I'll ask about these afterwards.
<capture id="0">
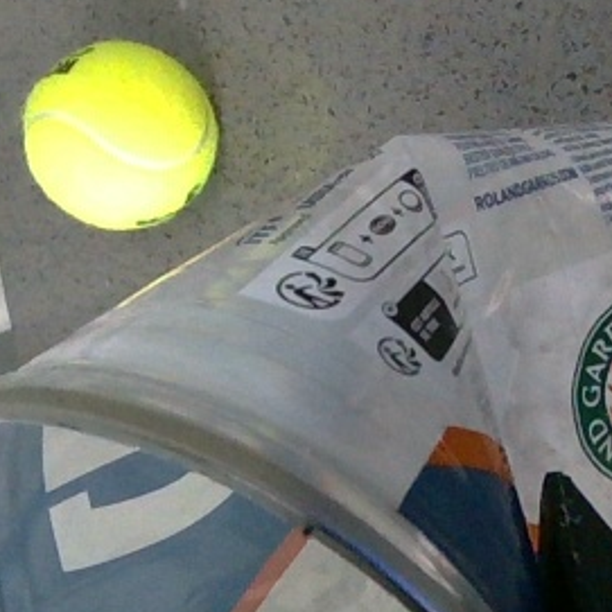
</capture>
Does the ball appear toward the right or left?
left
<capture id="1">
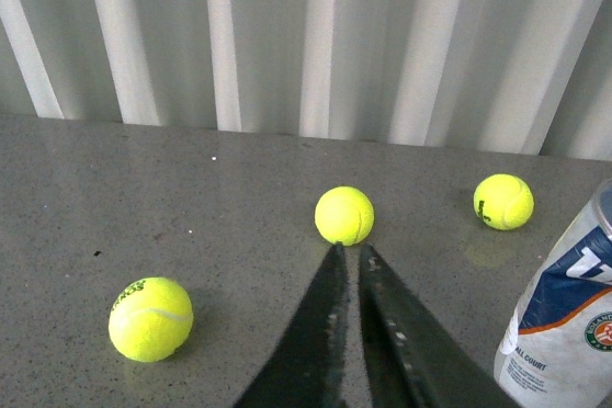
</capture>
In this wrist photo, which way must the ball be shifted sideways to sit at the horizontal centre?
right
